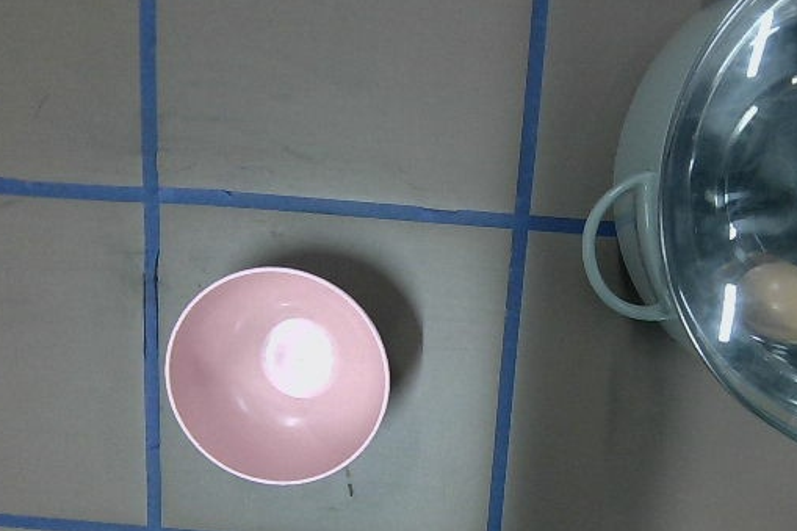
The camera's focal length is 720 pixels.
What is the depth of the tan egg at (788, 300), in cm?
40.1
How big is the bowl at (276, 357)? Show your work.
Actual size: about 13.3 cm
Edges: (166, 375), (389, 375)
Size in pixels = 389 - 166 = 223 px
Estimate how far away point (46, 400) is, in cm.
49.4
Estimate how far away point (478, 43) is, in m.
0.446
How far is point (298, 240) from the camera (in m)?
0.471
